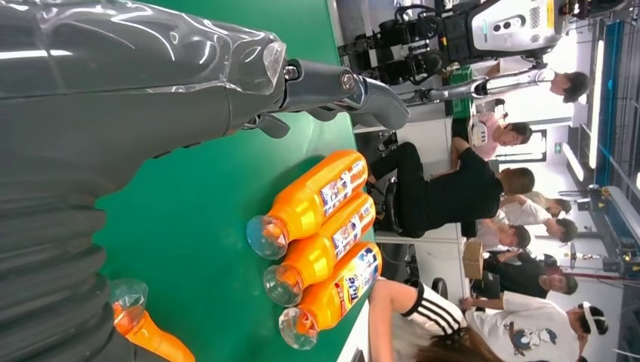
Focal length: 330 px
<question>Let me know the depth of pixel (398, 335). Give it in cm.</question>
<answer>96.3 cm</answer>
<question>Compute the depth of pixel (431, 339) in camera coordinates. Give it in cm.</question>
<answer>94.9 cm</answer>
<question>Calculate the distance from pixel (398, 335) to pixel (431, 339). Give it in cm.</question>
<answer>9.3 cm</answer>
